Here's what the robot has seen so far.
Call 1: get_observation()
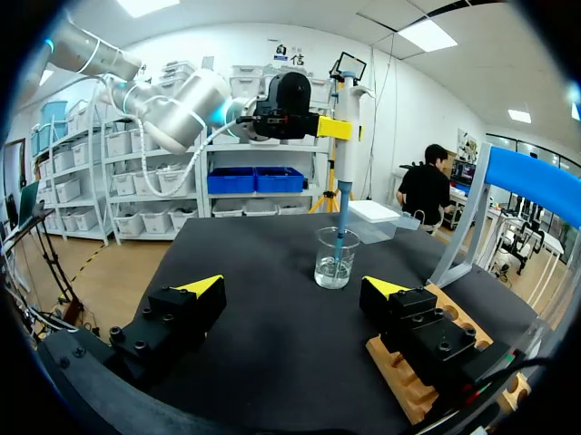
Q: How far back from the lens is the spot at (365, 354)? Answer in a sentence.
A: The distance from the camera to the spot at (365, 354) is 16 cm.
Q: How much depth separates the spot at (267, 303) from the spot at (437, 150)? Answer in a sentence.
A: The distance from the camera to the spot at (437, 150) exceeds that to the spot at (267, 303) by 102 cm.
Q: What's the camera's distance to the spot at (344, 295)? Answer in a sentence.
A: The distance from the camera to the spot at (344, 295) is 27 cm.
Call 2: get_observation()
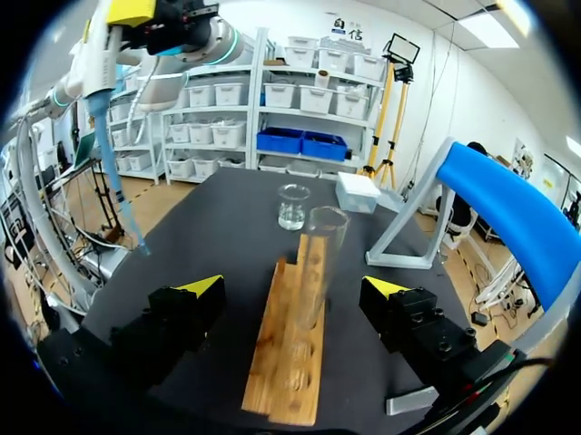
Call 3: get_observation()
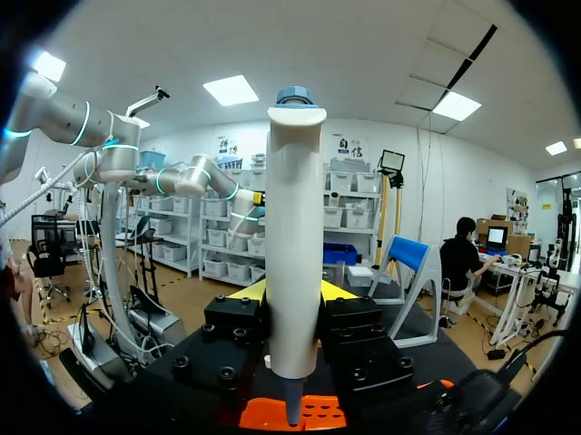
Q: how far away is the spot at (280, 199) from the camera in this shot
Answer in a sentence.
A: From the look of it, the spot at (280, 199) is 8 cm from the camera.
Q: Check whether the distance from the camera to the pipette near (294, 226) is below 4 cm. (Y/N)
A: N
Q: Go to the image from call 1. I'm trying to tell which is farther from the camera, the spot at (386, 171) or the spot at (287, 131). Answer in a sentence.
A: Between the spot at (386, 171) and the spot at (287, 131), the more distant from the lens is the spot at (386, 171).
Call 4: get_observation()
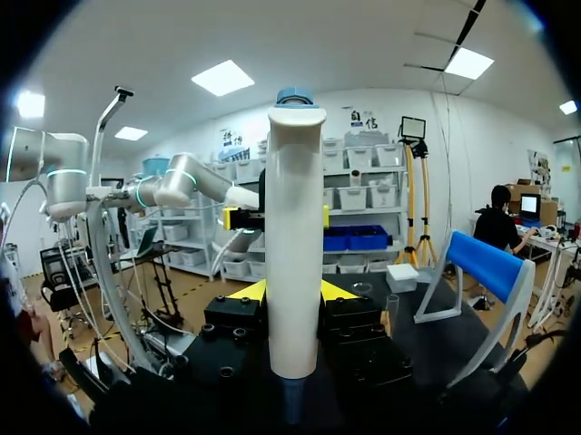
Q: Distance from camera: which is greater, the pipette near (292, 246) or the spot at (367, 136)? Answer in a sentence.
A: Of the pair the pipette near (292, 246) and the spot at (367, 136), the one farther out is the spot at (367, 136).
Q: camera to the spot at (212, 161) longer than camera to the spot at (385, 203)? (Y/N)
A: Y
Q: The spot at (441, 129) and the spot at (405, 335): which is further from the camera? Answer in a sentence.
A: From the camera's viewpoint, the farther of the spot at (441, 129) and the spot at (405, 335) is the spot at (441, 129).
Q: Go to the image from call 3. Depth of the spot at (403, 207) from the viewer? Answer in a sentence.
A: The estimated depth of the spot at (403, 207) from the camera is 250 cm.
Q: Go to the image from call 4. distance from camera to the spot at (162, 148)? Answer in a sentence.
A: The spot at (162, 148) is at a depth of 333 cm.
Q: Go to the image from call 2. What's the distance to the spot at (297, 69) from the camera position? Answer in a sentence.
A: The spot at (297, 69) appears at a camera distance of 134 cm.
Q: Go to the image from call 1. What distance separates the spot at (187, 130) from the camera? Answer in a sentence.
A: From where the picture was taken, the spot at (187, 130) is about 28 cm away.
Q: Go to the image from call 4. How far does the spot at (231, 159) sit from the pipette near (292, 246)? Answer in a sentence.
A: The vector from the pipette near (292, 246) to the spot at (231, 159) has a length of 305 cm.
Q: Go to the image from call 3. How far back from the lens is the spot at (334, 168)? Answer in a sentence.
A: The spot at (334, 168) has a depth from the camera of 268 cm.
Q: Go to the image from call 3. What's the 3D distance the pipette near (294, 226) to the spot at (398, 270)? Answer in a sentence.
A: The direct distance between the pipette near (294, 226) and the spot at (398, 270) works out to 261 cm.
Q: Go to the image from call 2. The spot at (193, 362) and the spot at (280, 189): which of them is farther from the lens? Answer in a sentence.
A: Between the spot at (193, 362) and the spot at (280, 189), the one lying at greater depth is the spot at (280, 189).
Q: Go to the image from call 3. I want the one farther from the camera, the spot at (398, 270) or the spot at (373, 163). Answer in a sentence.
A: Between the spot at (373, 163) and the spot at (398, 270), the one that lies farther from the camera is the spot at (373, 163).
